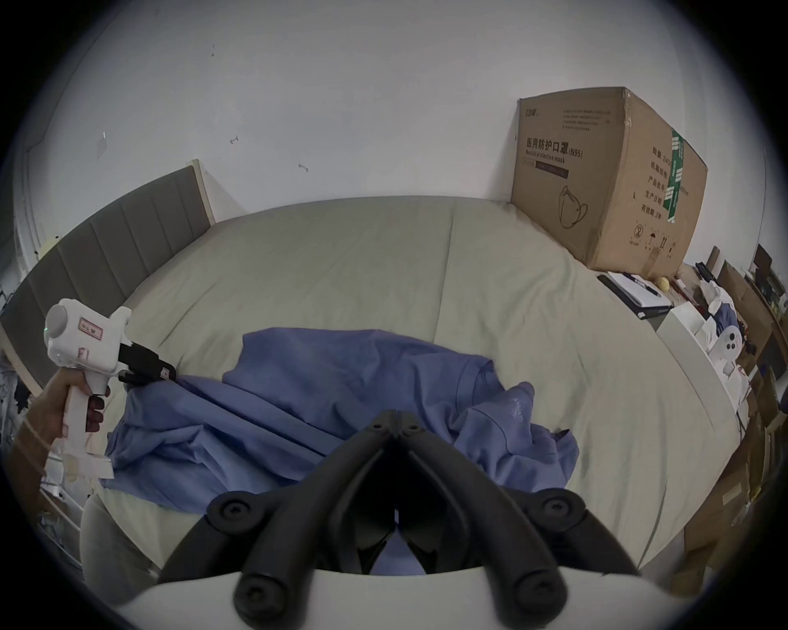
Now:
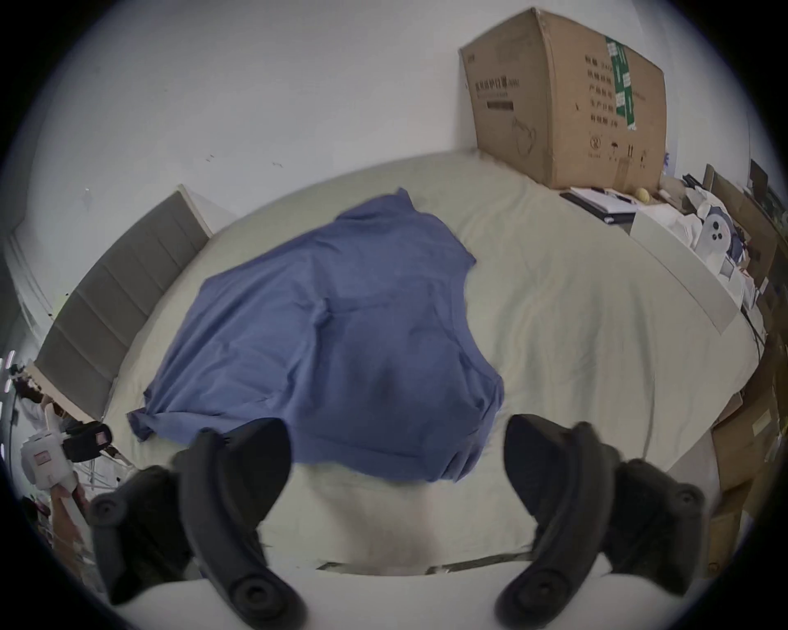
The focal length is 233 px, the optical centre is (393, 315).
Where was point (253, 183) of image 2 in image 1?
[273, 180]
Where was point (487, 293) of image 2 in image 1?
[551, 395]
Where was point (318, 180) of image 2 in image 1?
[342, 196]
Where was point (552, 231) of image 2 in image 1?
[598, 324]
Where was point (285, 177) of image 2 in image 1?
[308, 184]
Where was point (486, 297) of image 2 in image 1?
[550, 400]
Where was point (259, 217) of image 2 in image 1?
[272, 219]
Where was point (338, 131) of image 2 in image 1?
[377, 150]
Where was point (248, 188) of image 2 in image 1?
[267, 184]
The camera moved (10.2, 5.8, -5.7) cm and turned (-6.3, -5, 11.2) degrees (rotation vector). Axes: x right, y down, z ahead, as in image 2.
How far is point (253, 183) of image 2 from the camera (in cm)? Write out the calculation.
In image 1: (273, 180)
Lens distortion: too large to triangulate
Estimated depth ≈ 91.7 cm
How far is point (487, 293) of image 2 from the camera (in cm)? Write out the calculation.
In image 1: (551, 395)
Lens distortion: too large to triangulate
Estimated depth ≈ 27.3 cm
